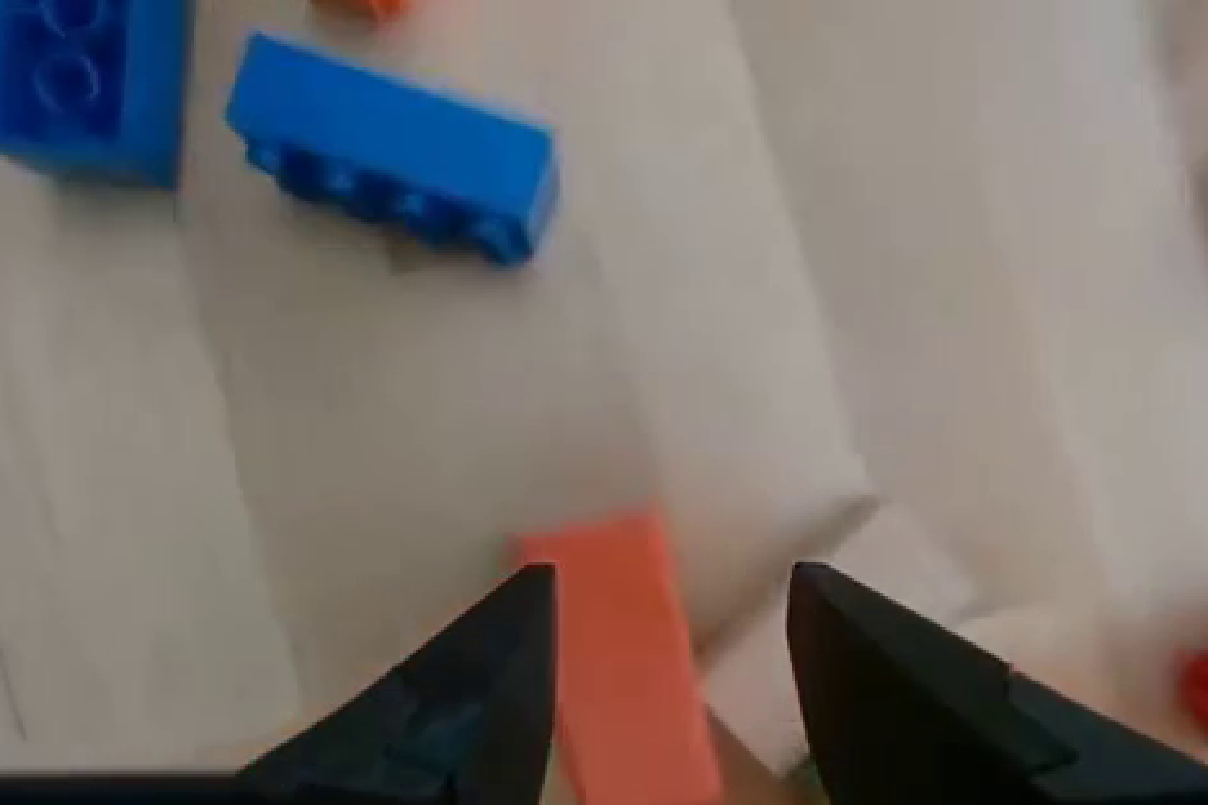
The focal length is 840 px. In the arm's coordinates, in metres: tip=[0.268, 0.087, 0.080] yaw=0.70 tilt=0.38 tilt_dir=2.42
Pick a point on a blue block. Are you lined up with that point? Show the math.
Blue block: at (367, 143)
Where the gripper would land: (672, 561)
Gap right in the picture: about -0.061 m
Gap up in the picture: about 0.083 m
Picture right, in the arm's axes = (cos(yaw), sin(yaw)) = (cos(0.70), sin(0.70)) = (0.765, 0.644)
Picture up, in the arm's axes = (-sin(yaw), cos(yaw)) = (-0.644, 0.765)
Move = gap right * picture right + gap up * picture up = -0.061 * (0.765, 0.644) + 0.083 * (-0.644, 0.765) = (-0.100, 0.024) m
Target = tip + move = (0.268, 0.087) + (-0.100, 0.024) = (0.168, 0.111) m
Length of the move = sqrt((-0.100)^2 + 0.024^2) = 0.103 m
Lined up (within 0.02 m)? 0.103 >= 0.02, so no
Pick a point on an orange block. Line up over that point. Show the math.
Orange block: at (638, 749)
Where the gripper would land: (672, 561)
Gap right in the picture: about -0.007 m
Gap up in the picture: about -0.037 m
Picture right, in the arm's axes = (cos(yaw), sin(yaw)) = (cos(0.70), sin(0.70)) = (0.765, 0.644)
Picture up, in the arm's axes = (-sin(yaw), cos(yaw)) = (-0.644, 0.765)
Move = gap right * picture right + gap up * picture up = -0.007 * (0.765, 0.644) + (-0.037) * (-0.644, 0.765) = (0.018, -0.033) m
Target = tip + move = (0.268, 0.087) + (0.018, -0.033) = (0.286, 0.054) m
Length of the move = sqrt(0.018^2 + (-0.033)^2) = 0.038 m
Lined up to begin with (within 0.02 m)? 0.038 >= 0.02, so no
